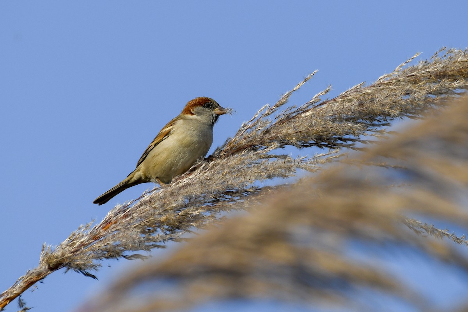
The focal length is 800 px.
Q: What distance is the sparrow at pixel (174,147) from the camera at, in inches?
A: 24
